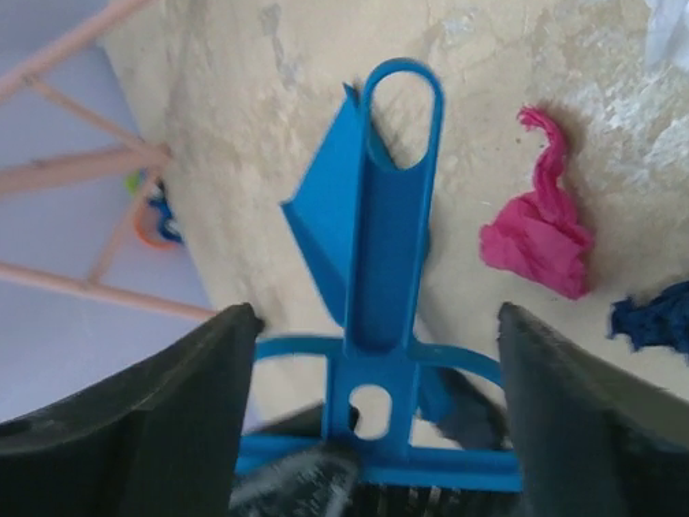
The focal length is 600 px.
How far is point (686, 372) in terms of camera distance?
221mm

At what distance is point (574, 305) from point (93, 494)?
0.223 meters

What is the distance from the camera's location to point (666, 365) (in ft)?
0.746

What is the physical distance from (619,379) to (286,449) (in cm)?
11.0

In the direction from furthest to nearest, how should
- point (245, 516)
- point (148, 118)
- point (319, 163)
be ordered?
point (148, 118)
point (319, 163)
point (245, 516)

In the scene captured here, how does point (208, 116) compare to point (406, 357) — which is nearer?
point (406, 357)

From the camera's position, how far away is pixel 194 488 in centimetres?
11.7

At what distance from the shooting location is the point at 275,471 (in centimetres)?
17.3

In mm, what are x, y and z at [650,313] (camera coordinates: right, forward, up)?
(112, 211, -20)

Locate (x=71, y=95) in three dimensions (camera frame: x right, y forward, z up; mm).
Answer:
(-344, 764, 207)

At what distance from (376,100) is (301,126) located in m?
0.088

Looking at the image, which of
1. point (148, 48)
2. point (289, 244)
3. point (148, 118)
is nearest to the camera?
point (289, 244)

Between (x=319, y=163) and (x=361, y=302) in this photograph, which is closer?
(x=361, y=302)

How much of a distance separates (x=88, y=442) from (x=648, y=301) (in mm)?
212

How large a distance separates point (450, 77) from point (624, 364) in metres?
0.151

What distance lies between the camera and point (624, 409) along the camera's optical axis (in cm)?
8.4

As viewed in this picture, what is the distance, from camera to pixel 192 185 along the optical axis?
61.6cm

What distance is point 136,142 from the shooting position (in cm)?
56.3

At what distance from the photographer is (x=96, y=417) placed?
3.24 inches

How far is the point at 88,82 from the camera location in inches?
30.60

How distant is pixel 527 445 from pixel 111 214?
0.691 meters

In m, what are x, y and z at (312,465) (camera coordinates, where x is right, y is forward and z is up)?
(-0.009, 0.170, -0.059)

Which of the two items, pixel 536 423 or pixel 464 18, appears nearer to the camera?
pixel 536 423
